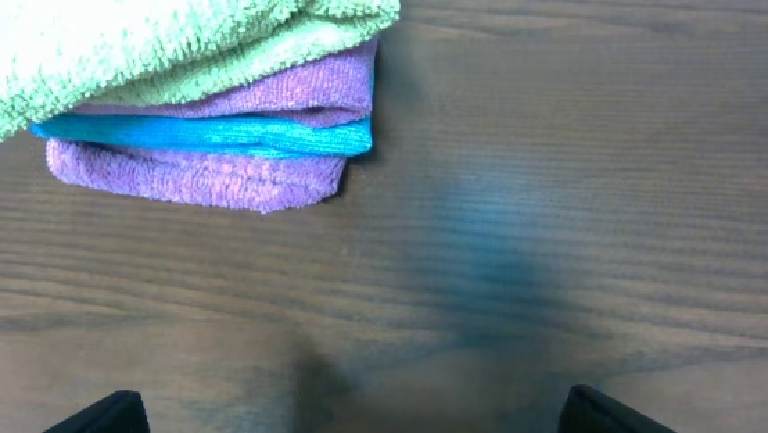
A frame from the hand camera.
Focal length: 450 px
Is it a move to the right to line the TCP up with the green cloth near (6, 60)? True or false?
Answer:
False
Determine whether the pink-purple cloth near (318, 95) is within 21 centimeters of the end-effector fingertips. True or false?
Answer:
True
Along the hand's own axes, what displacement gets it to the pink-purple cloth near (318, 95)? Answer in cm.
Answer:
0.9 centimeters left, 5.0 centimeters up and 10.7 centimeters forward
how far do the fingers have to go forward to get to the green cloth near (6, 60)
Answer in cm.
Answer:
7.8 centimeters
